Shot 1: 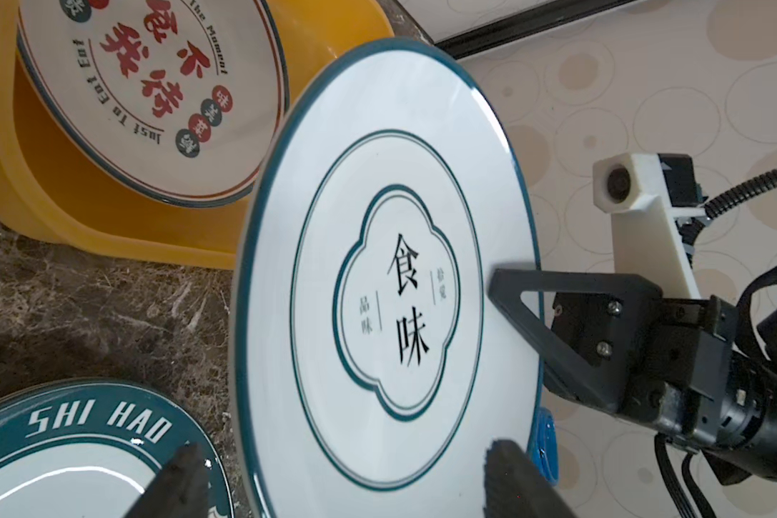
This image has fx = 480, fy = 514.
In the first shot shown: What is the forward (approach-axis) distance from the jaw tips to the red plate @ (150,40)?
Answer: around 9.7 inches
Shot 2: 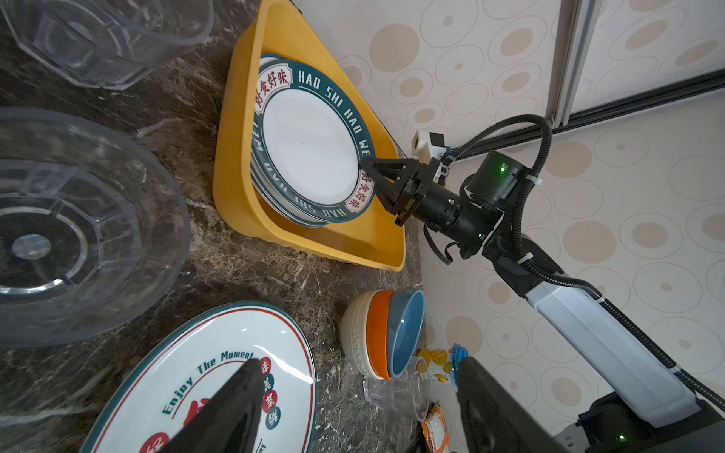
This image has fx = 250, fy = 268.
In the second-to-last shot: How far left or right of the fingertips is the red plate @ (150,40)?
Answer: 4.5 inches left
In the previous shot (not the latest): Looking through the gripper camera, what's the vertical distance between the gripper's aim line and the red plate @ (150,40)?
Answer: 1.4 inches up
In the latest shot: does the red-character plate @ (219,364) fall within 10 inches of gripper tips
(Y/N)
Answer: Y
